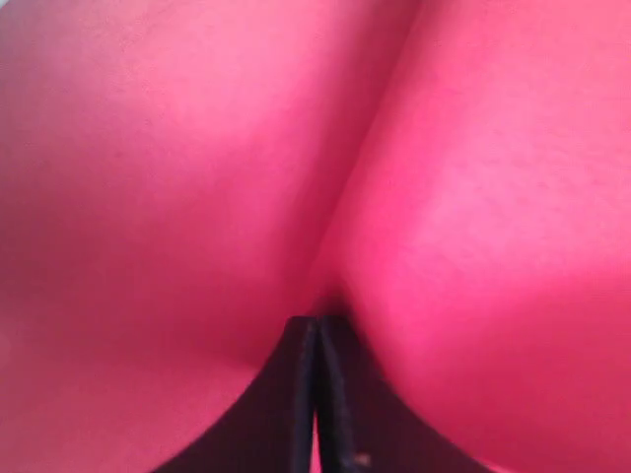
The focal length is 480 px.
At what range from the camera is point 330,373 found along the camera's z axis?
3.50 inches

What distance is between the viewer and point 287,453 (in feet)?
0.211

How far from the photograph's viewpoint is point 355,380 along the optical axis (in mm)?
86

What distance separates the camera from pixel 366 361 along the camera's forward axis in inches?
3.67
